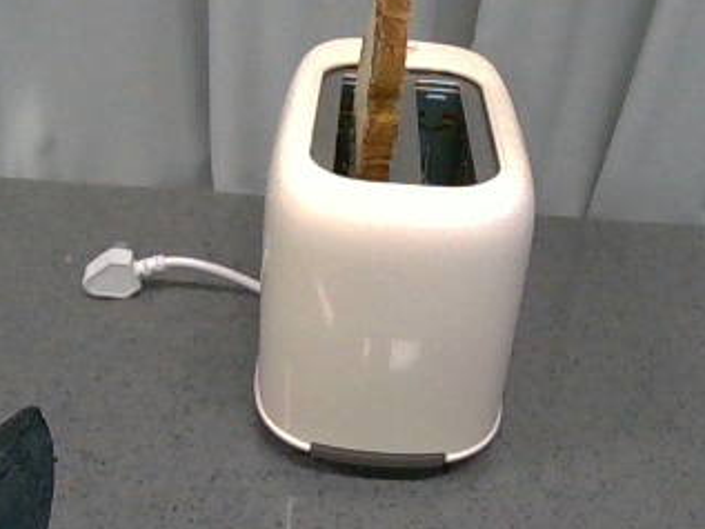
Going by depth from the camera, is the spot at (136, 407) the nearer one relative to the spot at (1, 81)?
Yes
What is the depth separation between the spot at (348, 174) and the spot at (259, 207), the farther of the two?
Roughly 10.1 inches.
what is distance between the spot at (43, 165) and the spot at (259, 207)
Estimated: 7.3 inches.
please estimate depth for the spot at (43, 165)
It's about 28.5 inches away.
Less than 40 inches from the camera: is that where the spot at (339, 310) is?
Yes
